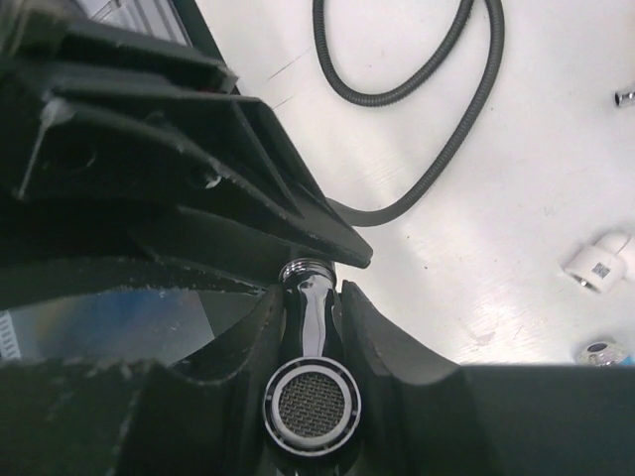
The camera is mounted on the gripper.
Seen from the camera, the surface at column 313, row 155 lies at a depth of 462 mm.
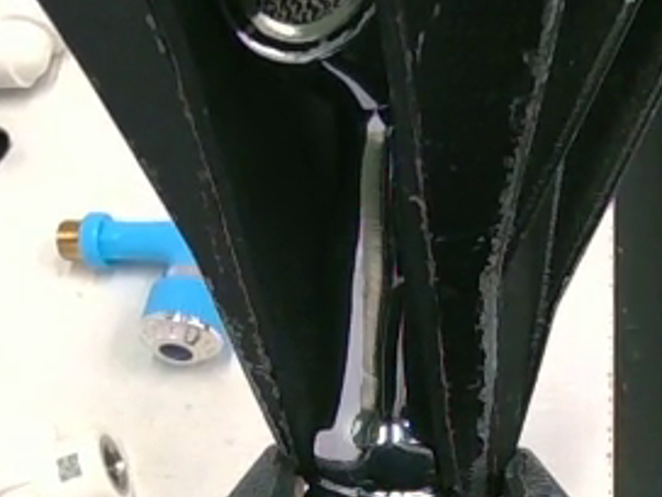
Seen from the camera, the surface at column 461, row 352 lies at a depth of 112 mm.
